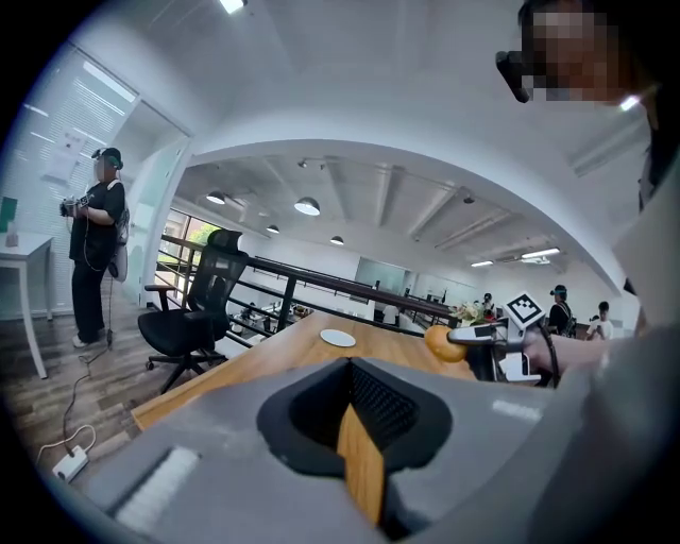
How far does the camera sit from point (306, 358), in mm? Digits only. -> 462
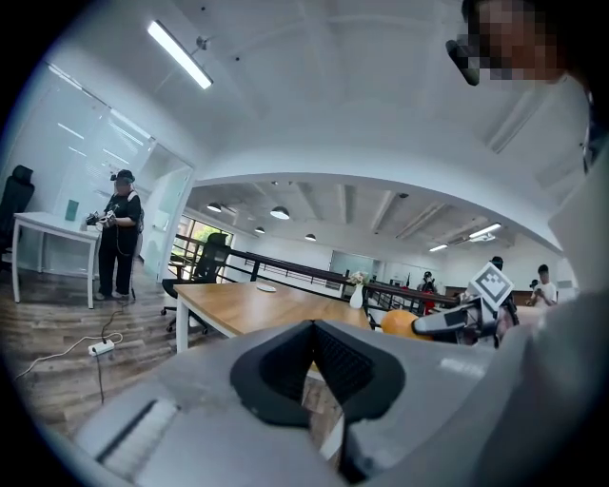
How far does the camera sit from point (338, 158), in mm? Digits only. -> 1640
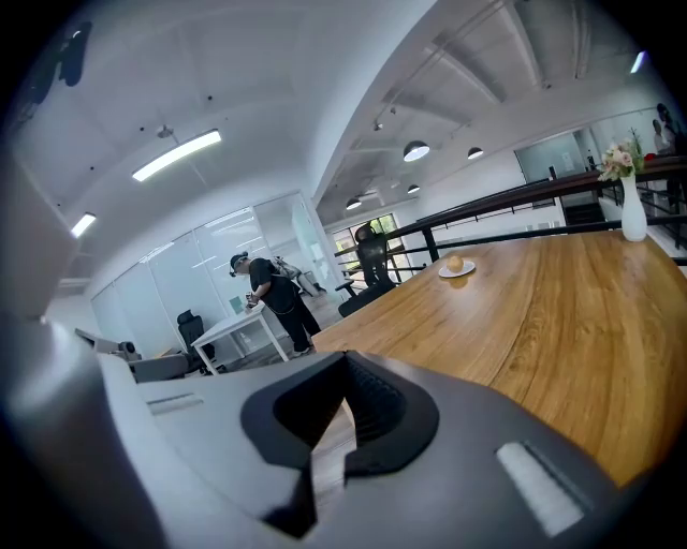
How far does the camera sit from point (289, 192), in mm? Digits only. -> 2792
